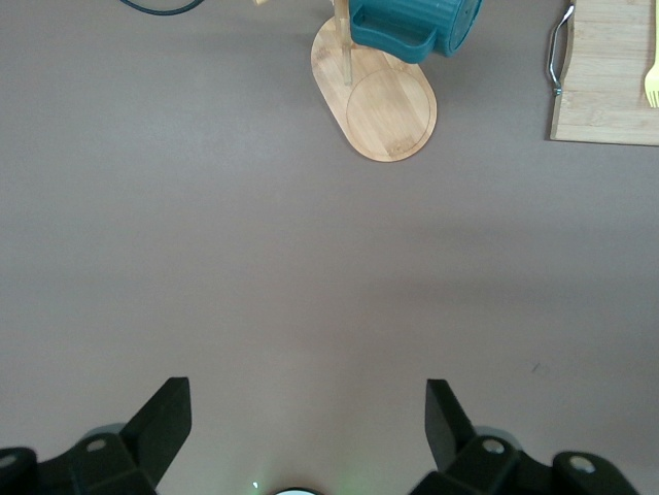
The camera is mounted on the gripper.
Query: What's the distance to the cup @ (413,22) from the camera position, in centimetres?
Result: Around 33.4 cm.
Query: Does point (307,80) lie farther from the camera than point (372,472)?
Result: No.
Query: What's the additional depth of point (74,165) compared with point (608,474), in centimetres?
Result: Around 50.9 cm.
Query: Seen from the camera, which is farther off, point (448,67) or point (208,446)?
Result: Point (208,446).
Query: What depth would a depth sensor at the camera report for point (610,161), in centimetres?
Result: Around 58.6 cm.
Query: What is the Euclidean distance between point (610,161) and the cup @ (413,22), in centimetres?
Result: Around 42.9 cm.
